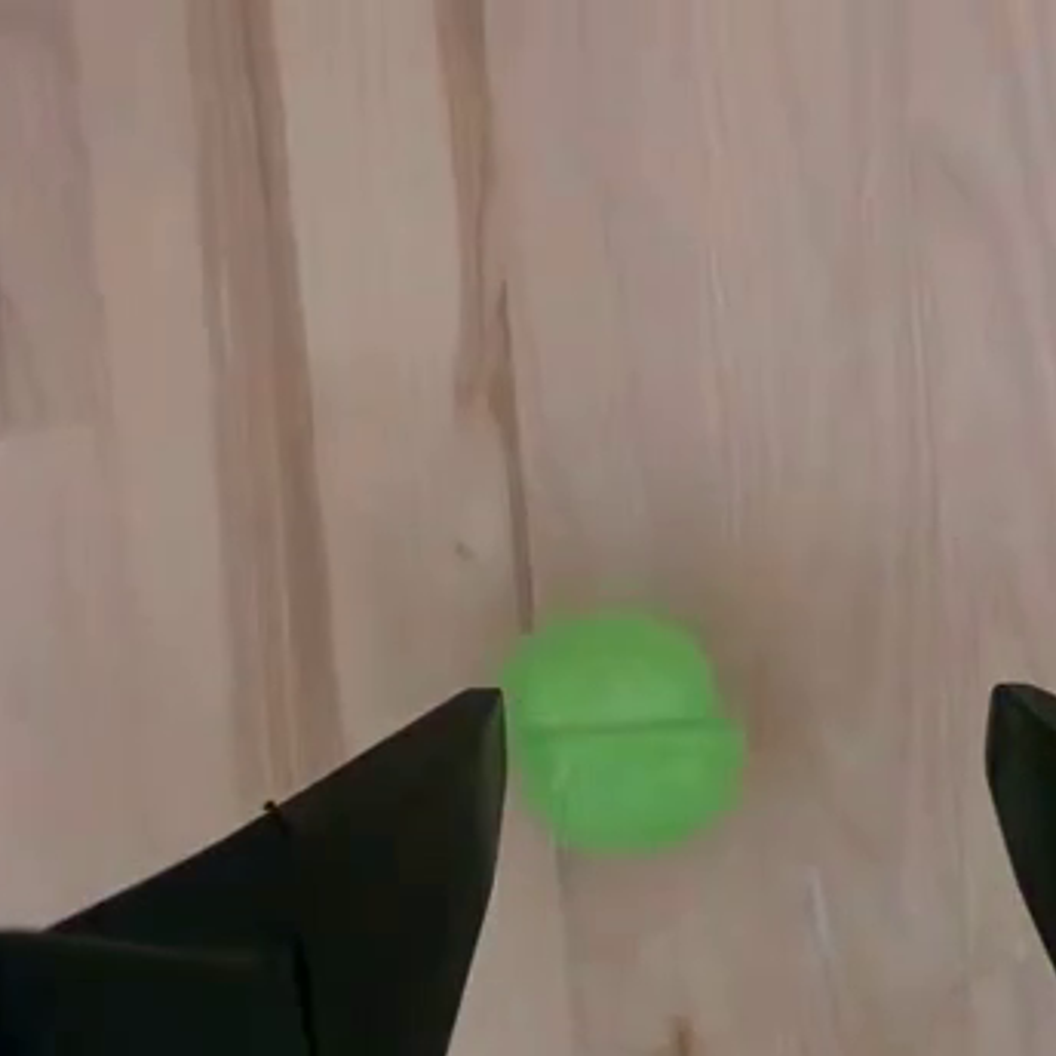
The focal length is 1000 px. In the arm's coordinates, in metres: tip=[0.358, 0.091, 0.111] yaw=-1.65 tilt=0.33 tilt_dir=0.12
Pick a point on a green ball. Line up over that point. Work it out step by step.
Green ball: pixel (618, 729)
Where the gripper would land: (729, 622)
Error right in the image ≈ -0.022 m
Error up in the image ≈ -0.017 m
Image right, in the arm's axes = (cos(yaw), sin(yaw)) = (cos(-1.65), sin(-1.65)) = (-0.079, -0.997)
Image up, in the arm's axes = (-sin(yaw), cos(yaw)) = (0.997, -0.079)
Move = error right · image right + error up · image up = -0.022 · (-0.079, -0.997) + (-0.017) · (0.997, -0.079) = (-0.015, 0.023) m
New position = tip + move = (0.358, 0.091) + (-0.015, 0.023) = (0.343, 0.114) m
Length of the move = √((-0.015)² + 0.023²) = 0.027 m
Lined up before moving (within 0.02 m)? 0.027 ≥ 0.02, so no
